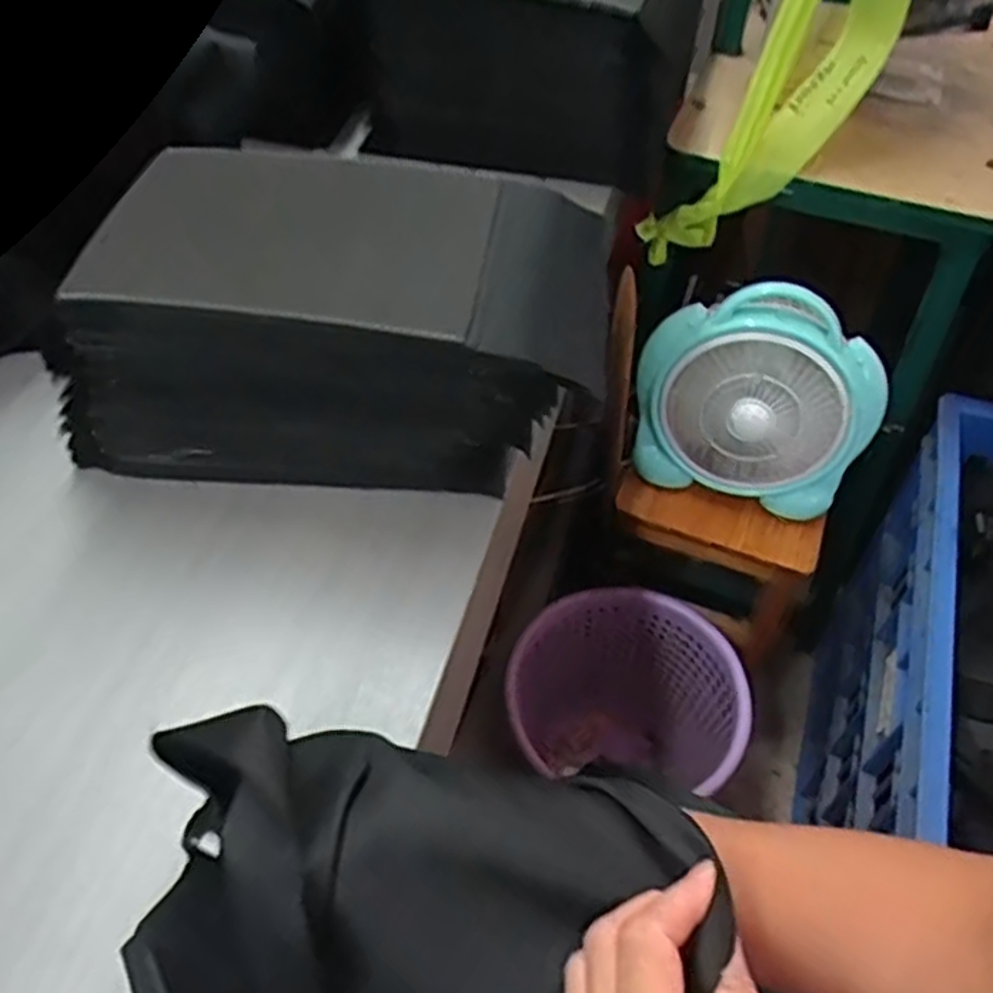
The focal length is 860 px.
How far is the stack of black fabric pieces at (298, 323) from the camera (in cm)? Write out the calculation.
Edge pixels: (55, 306), (606, 334)
Physical span ≈ 34.7 cm
Span in pixels = √((606 − 55)² + (334 − 306)²) = 552 px
Depth = focal length × physical span ÷ span in pixels = 860 × 34.7 ÷ 552 = 54.1 cm
